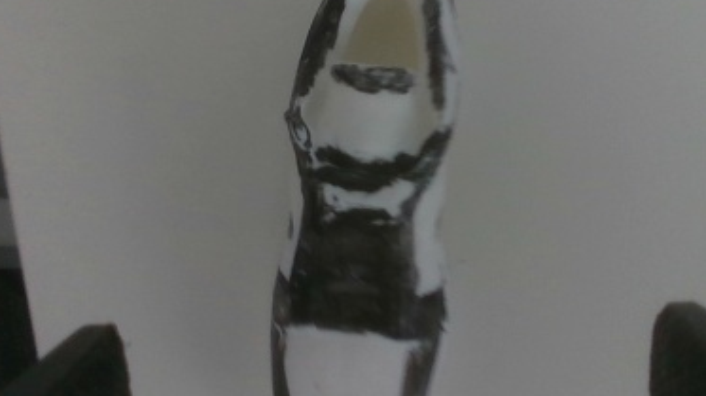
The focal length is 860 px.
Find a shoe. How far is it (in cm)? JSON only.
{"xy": [362, 199], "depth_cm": 25.1}
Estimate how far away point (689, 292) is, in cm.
29.4
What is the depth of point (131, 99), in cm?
33.1
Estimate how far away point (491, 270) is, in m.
0.30
